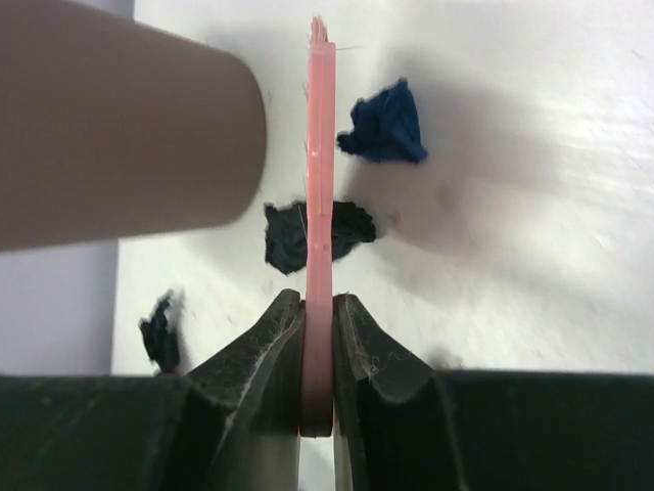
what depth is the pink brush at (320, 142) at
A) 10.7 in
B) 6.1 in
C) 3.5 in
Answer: B)
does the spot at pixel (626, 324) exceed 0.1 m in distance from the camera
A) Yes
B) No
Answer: A)
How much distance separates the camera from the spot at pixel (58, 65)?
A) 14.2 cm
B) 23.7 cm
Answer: B)
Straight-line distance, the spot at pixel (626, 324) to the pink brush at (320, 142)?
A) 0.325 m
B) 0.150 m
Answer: B)
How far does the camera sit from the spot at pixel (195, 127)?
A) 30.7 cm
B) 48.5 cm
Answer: A)
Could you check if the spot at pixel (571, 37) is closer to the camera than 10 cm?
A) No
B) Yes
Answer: A)
